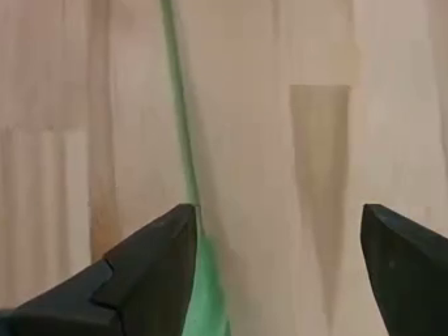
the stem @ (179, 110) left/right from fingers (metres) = 0.041 to the left
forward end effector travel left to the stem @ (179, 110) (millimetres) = 97
